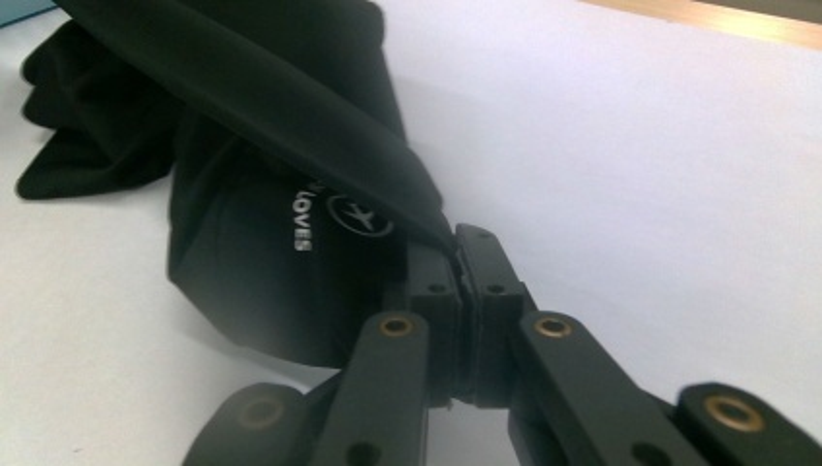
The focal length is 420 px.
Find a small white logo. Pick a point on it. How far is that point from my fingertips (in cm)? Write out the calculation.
Where the fingertips would meet: at (443, 257), depth ≈ 11.2 cm
Small white logo: at (357, 218), depth ≈ 11.4 cm
Forward = object depth − fingertip depth = 11.4 − 11.2 = 0.2 cm
Right of the fingertips ≈ -2.3 cm
Down from the fingertips ≈ -1.0 cm
Total distance = √(forward² + right² + down²) = √(0.2² + (-2.3)² + (-1.0)²) = 2.5 cm
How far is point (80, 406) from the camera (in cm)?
14.0
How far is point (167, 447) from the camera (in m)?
0.131
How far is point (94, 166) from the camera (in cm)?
21.2
